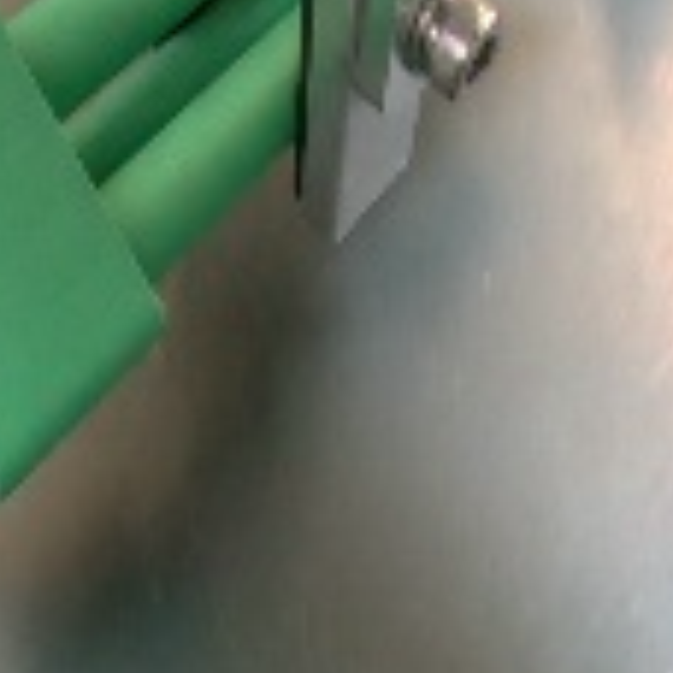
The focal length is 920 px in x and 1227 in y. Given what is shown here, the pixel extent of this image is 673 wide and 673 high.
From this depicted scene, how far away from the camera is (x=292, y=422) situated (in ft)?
0.520

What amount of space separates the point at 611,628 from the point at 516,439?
0.027 metres

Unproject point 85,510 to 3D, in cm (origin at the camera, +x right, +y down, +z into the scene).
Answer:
(-4.1, 2.1, 14.8)

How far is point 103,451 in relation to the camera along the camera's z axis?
153 millimetres

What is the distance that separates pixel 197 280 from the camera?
0.558ft

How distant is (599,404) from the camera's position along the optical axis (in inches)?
6.47

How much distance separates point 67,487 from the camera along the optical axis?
0.491 ft

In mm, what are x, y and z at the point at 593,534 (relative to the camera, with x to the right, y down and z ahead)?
(40, 23, 153)

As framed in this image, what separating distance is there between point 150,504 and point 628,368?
8.5 cm

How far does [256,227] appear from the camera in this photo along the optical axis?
0.579 ft

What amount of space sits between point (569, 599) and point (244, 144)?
0.072 meters

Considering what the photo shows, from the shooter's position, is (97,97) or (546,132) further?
(546,132)

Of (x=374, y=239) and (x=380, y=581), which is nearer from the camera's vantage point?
(x=380, y=581)

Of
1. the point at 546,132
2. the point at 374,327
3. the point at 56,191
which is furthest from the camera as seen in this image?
the point at 546,132

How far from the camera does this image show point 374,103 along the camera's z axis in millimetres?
134

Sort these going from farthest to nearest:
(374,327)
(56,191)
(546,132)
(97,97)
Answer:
(546,132)
(374,327)
(97,97)
(56,191)

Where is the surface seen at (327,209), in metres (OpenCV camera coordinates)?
(-0.002, -0.015, 0.147)

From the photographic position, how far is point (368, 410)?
161 millimetres

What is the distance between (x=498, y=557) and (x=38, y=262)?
0.263 feet

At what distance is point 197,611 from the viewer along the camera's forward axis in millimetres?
142

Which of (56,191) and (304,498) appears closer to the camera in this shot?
(56,191)

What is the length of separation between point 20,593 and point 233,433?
40 mm
